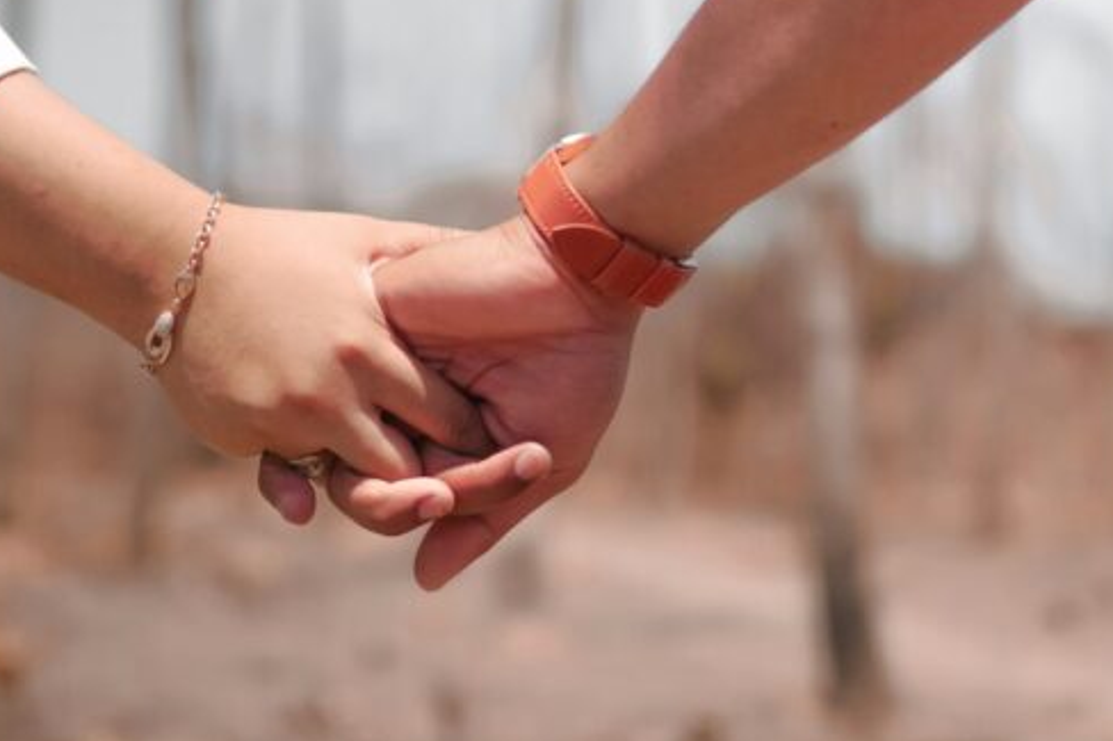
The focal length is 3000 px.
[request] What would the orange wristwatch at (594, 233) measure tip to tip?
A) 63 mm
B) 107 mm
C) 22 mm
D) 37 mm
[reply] A)
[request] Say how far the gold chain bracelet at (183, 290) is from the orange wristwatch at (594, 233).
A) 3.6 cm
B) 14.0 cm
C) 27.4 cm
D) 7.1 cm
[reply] B)
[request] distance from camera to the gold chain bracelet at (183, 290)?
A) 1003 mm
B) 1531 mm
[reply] A)
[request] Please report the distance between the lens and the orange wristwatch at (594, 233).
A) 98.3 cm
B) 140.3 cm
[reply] A)
